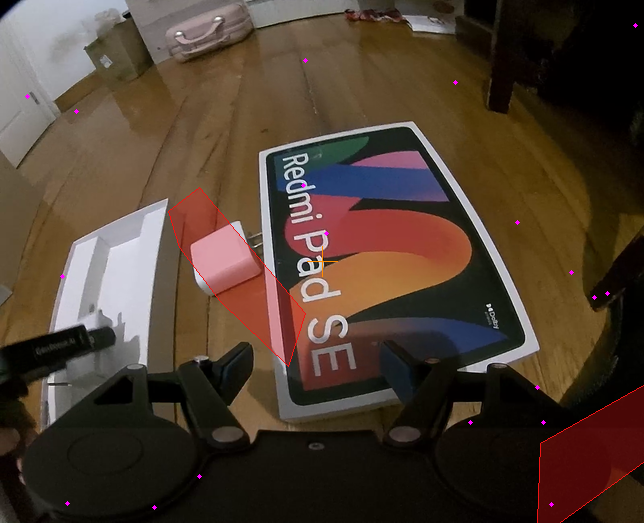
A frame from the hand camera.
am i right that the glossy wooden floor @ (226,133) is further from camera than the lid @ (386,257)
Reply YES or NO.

YES

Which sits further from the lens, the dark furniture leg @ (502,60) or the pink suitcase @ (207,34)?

the pink suitcase

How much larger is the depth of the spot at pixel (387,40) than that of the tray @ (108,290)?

271 mm

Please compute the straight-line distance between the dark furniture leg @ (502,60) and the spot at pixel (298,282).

419 mm

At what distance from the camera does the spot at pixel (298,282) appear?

212 mm

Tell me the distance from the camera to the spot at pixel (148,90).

682 mm

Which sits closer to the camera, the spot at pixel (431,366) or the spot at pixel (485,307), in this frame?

the spot at pixel (431,366)

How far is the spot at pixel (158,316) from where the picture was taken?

238 mm

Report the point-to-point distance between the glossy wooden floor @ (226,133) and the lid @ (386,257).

351 mm

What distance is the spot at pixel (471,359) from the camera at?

163 mm

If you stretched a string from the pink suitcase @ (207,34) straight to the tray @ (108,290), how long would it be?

865 mm

